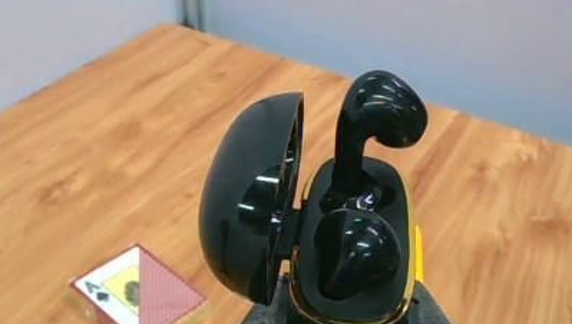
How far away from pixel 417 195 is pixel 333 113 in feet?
0.563

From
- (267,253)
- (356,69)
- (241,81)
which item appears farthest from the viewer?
(356,69)

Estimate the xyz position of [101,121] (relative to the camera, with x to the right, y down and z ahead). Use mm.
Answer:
(-203, -44, 722)

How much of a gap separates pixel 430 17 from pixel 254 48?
0.801 ft

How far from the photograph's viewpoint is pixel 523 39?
0.734 metres

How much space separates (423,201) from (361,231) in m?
0.527

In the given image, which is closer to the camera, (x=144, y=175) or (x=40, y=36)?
(x=144, y=175)

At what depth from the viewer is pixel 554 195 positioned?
632 mm

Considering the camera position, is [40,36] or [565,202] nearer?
[565,202]

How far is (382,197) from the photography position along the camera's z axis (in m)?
0.128

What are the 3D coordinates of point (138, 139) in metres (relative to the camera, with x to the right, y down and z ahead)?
(-0.156, -0.022, 0.693)

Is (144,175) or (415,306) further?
(144,175)

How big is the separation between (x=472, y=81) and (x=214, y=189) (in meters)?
0.740

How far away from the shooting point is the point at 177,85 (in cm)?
79.1

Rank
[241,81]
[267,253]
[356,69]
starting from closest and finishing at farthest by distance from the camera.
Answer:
[267,253] < [241,81] < [356,69]

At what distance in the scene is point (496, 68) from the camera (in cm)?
76.9

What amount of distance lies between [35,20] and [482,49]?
1.714 feet

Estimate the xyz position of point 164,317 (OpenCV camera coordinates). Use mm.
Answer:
(-91, 117, 470)

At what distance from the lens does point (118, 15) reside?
2.794 feet

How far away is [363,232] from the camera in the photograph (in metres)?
0.107

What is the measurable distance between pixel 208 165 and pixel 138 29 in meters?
0.318

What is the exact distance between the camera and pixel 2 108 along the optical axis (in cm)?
73.6

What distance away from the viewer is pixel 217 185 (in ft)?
0.355
